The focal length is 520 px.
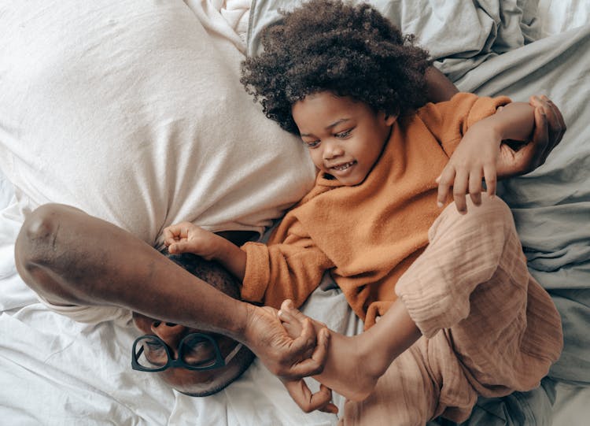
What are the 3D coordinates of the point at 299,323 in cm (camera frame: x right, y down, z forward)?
(1, 18, 85)

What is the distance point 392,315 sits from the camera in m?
0.81

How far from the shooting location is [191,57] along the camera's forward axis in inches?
39.0

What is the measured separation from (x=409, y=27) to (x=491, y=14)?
0.61 ft

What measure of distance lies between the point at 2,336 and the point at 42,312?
9cm

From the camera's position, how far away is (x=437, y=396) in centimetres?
90

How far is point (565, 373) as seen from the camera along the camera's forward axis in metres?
1.03

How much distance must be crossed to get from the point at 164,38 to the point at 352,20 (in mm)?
366

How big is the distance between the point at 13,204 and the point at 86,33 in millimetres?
505

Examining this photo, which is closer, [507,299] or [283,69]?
[507,299]

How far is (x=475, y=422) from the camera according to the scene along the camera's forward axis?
1.01 meters

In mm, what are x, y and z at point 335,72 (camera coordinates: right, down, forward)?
(74, -257, 948)

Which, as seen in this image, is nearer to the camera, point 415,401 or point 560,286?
point 415,401

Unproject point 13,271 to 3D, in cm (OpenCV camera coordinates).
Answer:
(-62, 13, 115)

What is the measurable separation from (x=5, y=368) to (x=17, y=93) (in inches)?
22.5

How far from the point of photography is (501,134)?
867mm

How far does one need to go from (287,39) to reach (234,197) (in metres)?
0.33

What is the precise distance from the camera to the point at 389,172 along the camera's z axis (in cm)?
104

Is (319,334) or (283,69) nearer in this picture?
(319,334)

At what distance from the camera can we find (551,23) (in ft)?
4.33

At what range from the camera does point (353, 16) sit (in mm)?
1025
